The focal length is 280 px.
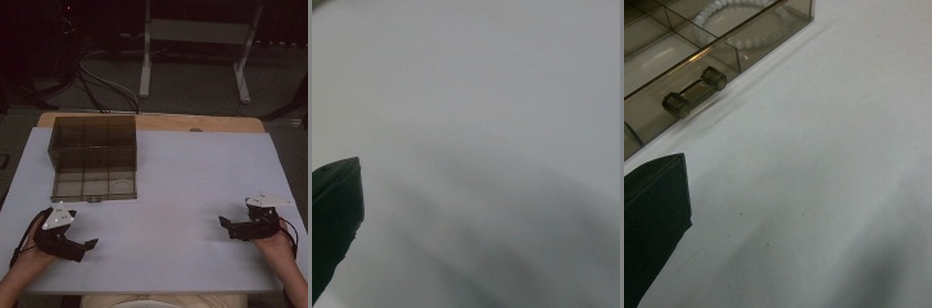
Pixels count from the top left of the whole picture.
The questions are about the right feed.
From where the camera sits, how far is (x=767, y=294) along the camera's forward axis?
0.108 m

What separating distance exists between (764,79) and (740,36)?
0.028m

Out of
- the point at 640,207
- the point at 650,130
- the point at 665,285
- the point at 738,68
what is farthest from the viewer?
the point at 738,68

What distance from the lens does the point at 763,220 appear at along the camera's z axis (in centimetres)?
12.4

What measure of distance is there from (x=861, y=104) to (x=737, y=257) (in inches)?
4.21

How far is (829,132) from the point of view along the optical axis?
15.0 centimetres

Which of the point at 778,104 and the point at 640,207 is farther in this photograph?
the point at 778,104

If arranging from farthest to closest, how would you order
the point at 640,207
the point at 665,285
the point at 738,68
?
the point at 738,68 > the point at 665,285 > the point at 640,207

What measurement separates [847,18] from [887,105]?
0.297 ft

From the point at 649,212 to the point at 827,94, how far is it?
0.409 feet

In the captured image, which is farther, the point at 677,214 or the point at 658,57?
the point at 658,57

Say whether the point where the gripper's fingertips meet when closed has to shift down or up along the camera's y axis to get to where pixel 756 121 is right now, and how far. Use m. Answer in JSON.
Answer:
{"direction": "up", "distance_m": 0.025}

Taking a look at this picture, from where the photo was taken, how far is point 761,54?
181 mm

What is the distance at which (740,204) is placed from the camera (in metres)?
0.129

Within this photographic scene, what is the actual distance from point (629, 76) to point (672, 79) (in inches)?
2.26

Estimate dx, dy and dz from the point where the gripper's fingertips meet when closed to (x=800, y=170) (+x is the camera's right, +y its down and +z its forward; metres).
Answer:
(-0.008, 0.001, 0.026)

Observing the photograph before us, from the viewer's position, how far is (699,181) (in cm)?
13.6

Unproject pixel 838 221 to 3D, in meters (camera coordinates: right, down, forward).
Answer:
(0.027, 0.030, 0.123)

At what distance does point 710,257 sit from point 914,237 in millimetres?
88

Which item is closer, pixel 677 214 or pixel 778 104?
pixel 677 214

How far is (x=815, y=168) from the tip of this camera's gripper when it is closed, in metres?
0.026

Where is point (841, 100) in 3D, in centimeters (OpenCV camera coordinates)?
(3.8, -3.1, 16.2)

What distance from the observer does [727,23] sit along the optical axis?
0.205 meters

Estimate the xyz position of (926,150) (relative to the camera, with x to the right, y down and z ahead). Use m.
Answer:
(0.079, -0.002, 0.142)

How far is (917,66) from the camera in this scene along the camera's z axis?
0.583 ft

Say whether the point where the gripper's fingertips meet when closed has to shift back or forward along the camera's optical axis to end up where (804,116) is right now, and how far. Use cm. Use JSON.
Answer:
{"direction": "forward", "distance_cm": 4.5}

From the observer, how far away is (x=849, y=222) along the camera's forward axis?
0.401 ft
